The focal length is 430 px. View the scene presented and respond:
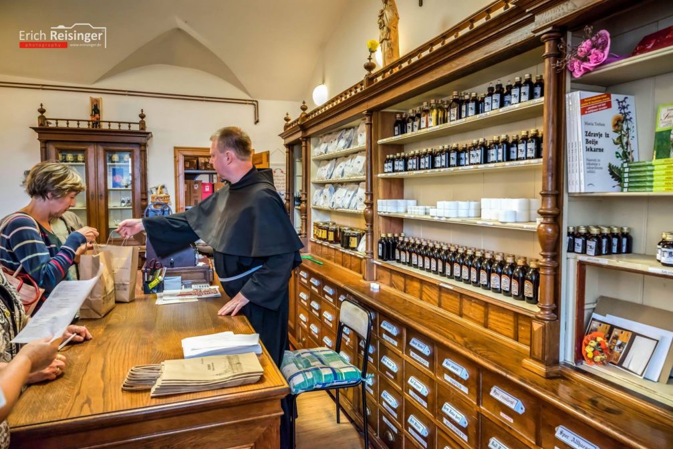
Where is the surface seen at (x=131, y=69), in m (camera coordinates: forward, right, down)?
(5.65, -2.70, -2.03)

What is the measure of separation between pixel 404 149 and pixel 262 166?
2671 millimetres

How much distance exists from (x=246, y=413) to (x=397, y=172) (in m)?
1.91

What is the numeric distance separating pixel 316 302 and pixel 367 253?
36.8 inches

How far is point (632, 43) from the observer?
153cm

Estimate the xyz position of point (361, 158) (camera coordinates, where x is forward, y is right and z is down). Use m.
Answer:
(3.50, 0.21, -0.54)

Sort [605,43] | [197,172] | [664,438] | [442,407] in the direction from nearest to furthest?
[664,438], [605,43], [442,407], [197,172]

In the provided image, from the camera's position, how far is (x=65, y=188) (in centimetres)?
207

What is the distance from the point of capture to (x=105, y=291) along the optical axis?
6.46ft

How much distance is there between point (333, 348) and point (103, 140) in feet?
13.2

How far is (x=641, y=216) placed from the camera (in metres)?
1.58

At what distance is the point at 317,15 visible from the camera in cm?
470

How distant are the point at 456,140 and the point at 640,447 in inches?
70.8

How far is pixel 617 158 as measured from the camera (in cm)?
154

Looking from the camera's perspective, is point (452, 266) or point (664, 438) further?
point (452, 266)

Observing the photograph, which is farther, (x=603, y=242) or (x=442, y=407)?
(x=442, y=407)

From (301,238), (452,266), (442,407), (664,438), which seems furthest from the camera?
(301,238)

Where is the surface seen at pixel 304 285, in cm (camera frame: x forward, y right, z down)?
(411, -31, 59)

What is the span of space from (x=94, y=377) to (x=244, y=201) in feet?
3.61

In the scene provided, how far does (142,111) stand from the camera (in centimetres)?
560

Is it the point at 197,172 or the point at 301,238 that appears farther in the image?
the point at 197,172

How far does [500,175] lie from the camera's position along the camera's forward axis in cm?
229

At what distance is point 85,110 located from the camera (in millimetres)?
5508
